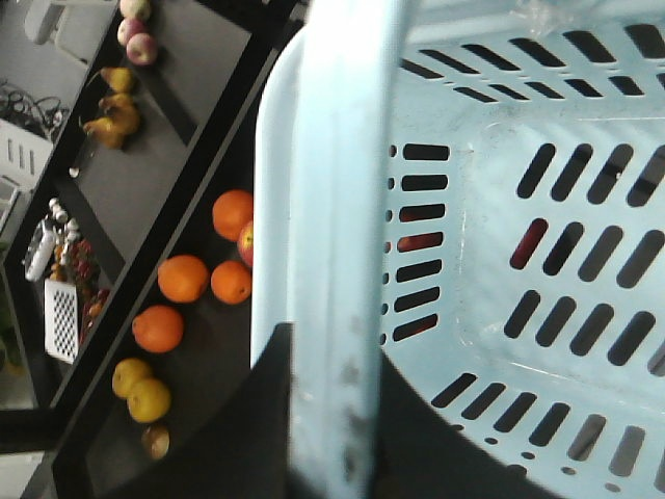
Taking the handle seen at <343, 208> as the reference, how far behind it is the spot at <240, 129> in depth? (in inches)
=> Roughly 34.8 inches.
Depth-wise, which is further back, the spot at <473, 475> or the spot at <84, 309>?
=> That would be the spot at <84, 309>.
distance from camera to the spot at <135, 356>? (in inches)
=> Depth: 42.9 inches.
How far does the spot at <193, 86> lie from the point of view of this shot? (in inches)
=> 48.5 inches, roughly.
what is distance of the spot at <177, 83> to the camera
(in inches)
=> The spot at <177, 83> sits about 50.8 inches away.
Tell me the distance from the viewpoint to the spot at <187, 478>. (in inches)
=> Depth: 2.4 inches.
